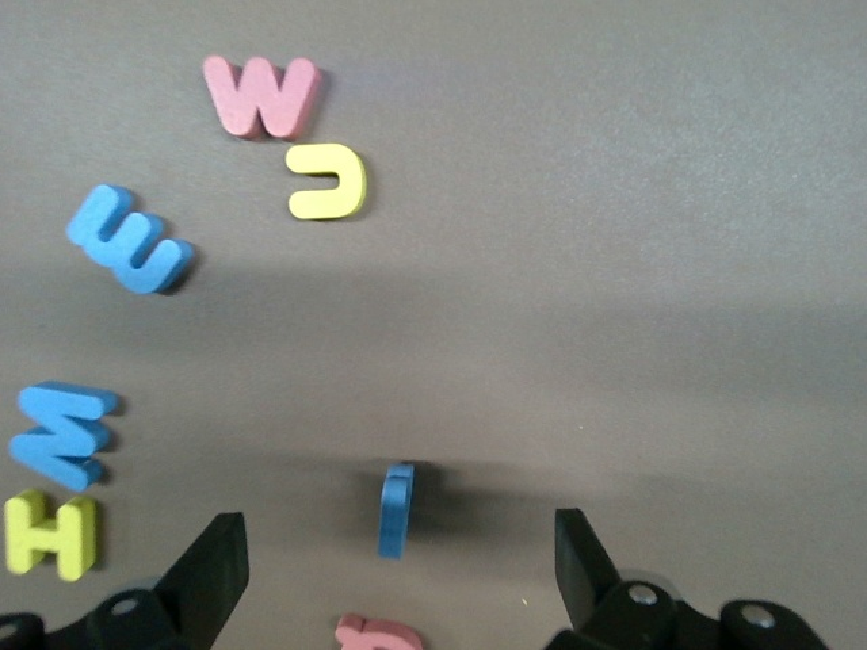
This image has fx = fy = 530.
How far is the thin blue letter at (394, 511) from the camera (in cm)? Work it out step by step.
True span ≈ 3.2 cm
Endpoints: (389, 558), (400, 463)
Apparent span = √((400 − 389)² + (558 − 463)²) = 96 px
Depth = focal length × true span ÷ apparent span = 530 × 3.2 ÷ 96 = 17.7 cm
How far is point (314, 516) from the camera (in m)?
0.20
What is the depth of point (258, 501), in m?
0.20
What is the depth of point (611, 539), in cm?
19.2
